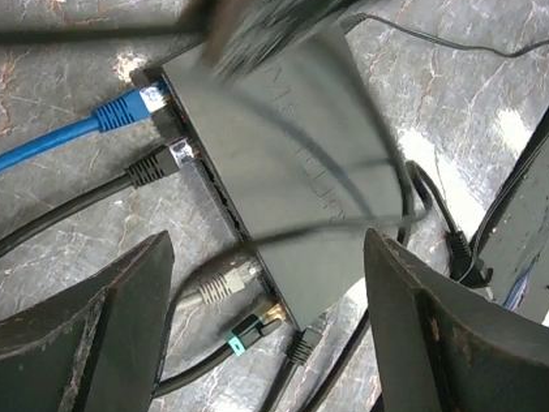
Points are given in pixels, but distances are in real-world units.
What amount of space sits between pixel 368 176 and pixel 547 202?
22.3 cm

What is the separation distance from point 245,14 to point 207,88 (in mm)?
134

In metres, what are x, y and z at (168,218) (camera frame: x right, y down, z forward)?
(-0.053, 0.006, 0.259)

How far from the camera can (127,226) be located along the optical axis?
0.248m

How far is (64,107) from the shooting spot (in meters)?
0.225

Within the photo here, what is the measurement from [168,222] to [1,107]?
0.092 m

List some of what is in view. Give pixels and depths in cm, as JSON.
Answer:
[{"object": "blue-cabled plug", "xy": [128, 108], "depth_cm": 22.2}, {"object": "black plug", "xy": [162, 163], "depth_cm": 23.5}, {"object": "switch ports", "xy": [191, 132], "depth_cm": 23.7}, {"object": "flat matte-black rectangular box", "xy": [291, 145], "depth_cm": 26.1}]

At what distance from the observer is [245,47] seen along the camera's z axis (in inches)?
4.42

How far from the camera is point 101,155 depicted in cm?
23.6

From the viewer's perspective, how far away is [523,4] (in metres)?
0.381

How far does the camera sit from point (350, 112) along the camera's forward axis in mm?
278

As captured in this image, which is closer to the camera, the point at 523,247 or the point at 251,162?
the point at 251,162

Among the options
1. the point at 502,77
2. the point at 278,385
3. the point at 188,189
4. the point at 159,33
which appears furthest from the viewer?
the point at 502,77

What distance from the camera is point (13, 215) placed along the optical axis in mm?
221

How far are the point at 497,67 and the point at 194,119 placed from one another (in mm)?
256

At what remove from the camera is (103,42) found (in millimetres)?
228

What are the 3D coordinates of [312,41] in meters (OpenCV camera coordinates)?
(0.019, -0.084, 0.257)

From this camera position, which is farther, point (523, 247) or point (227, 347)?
point (523, 247)
